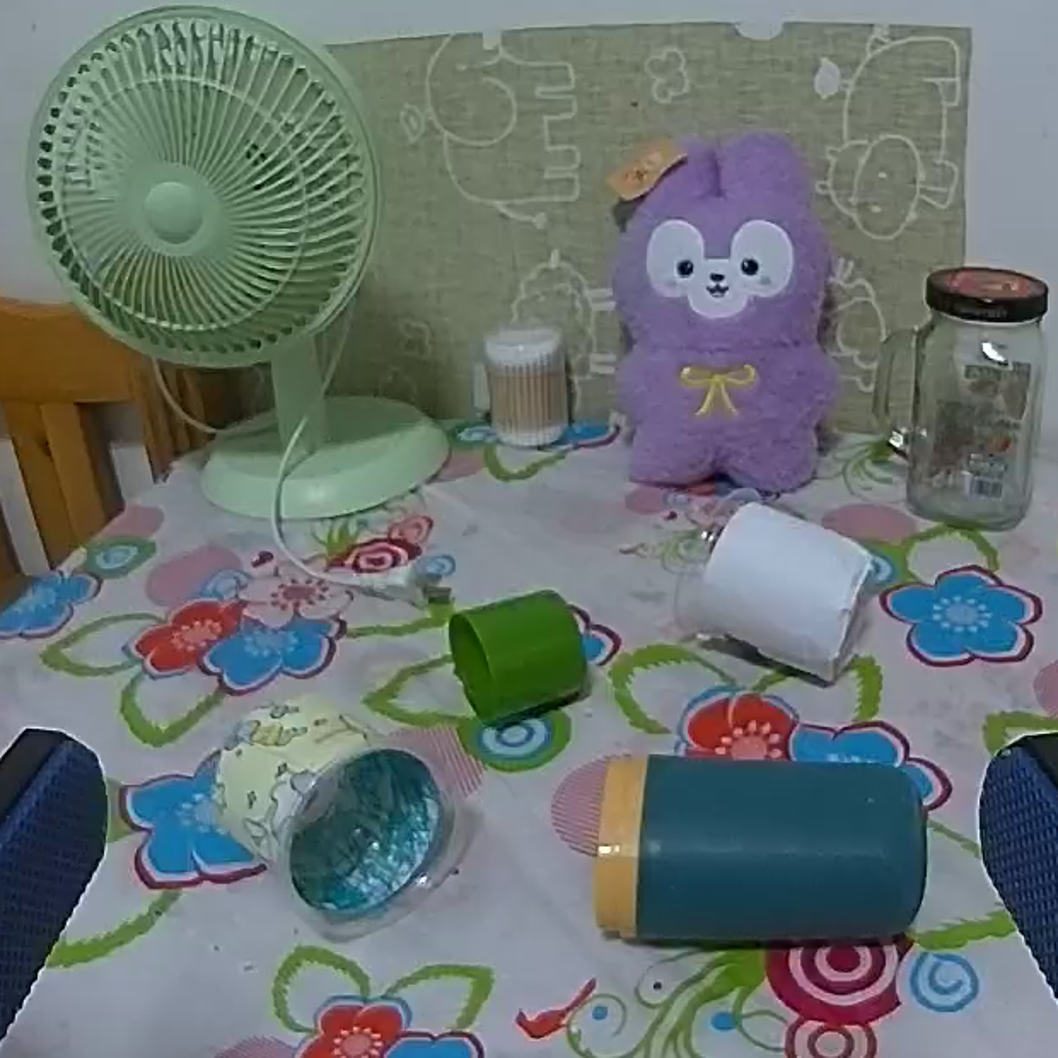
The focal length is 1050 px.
the purple plush toy max extent (centimetres)	22.4
the white cup located at 782,587_width (centimetres)	7.5
width (the purple plush toy) (centimetres)	12.9
closer one (the green cup located at 519,657, the green desk fan)	green cup
the purple plush toy camera range (centimetres)	62.6
the white cup located at 782,587/the cotton-swab jar closer to camera	white cup
